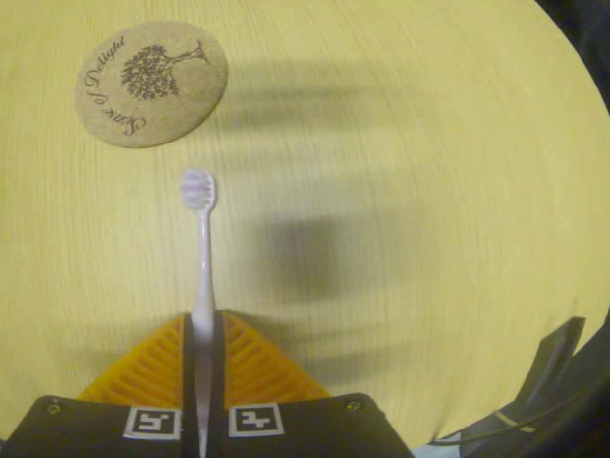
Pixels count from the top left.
**Question:** Estimate the camera's range to the surface at [206, 158]. I need it in centimeters.
**Answer:** 16.1 centimetres

**Question:** Estimate the camera's range to the surface at [293, 418]. I need it in centimeters.
**Answer:** 7.7 centimetres

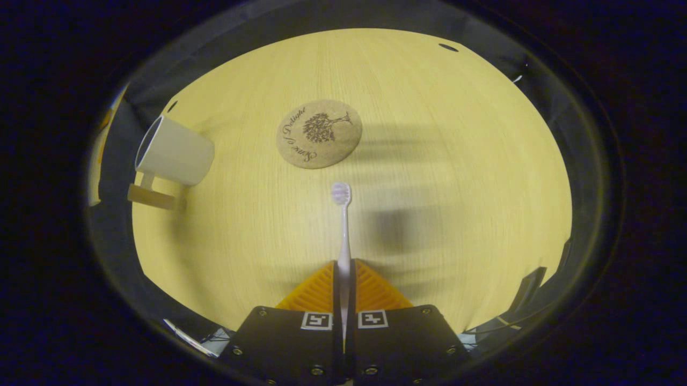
**Question:** Estimate the camera's range to the surface at [438, 140]. I need it in centimeters.
**Answer:** 15.9 centimetres

**Question:** Estimate the camera's range to the surface at [282, 215]. I need it in centimeters.
**Answer:** 17.4 centimetres

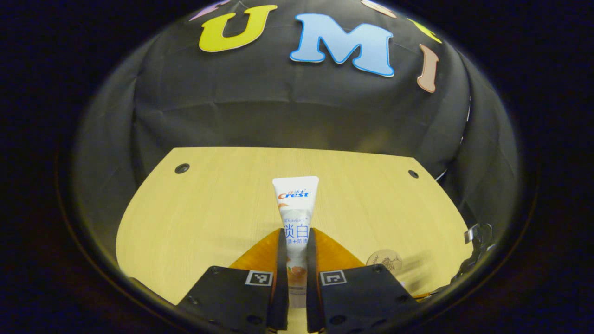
**Question:** Estimate the camera's range to the surface at [362, 141]. I need it in centimeters.
**Answer:** 58.8 centimetres

**Question:** Estimate the camera's range to the surface at [311, 108]. I need it in centimeters.
**Answer:** 50.6 centimetres

